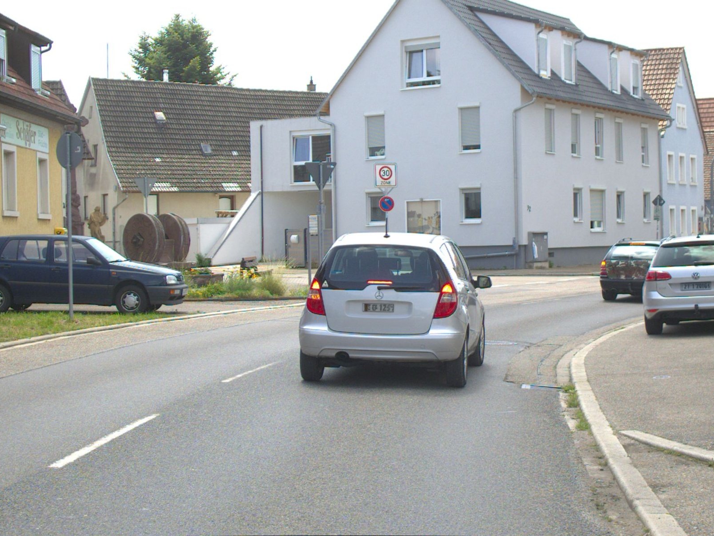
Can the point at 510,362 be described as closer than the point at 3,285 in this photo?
Yes

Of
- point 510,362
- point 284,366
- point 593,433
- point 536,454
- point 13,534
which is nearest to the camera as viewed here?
point 13,534

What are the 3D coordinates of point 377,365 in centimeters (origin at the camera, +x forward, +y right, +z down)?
(1565, 21, 99)

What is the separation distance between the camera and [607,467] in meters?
10.7

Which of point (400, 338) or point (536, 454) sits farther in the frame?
point (400, 338)

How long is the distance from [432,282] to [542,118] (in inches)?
1660

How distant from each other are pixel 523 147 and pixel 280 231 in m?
17.8

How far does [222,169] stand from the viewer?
7896 cm

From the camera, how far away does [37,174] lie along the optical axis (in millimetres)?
40543

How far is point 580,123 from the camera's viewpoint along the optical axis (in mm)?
59937

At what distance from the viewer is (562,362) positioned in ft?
63.1

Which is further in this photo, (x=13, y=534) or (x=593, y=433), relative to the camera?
(x=593, y=433)

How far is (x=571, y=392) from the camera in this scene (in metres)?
15.9

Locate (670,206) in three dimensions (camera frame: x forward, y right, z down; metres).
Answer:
(59.71, 12.21, -2.37)

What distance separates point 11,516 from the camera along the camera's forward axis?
27.1 feet

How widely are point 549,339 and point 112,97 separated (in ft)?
194

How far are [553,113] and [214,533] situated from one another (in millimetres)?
50624

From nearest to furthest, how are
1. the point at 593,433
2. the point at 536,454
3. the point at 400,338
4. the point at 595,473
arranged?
the point at 595,473 < the point at 536,454 < the point at 593,433 < the point at 400,338

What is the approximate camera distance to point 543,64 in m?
58.0

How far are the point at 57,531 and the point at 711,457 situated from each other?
4.85 m

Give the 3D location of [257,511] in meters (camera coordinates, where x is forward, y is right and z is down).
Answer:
(8.75, -0.57, 1.38)

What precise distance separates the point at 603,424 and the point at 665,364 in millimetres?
5399

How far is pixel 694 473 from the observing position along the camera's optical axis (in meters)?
10.1
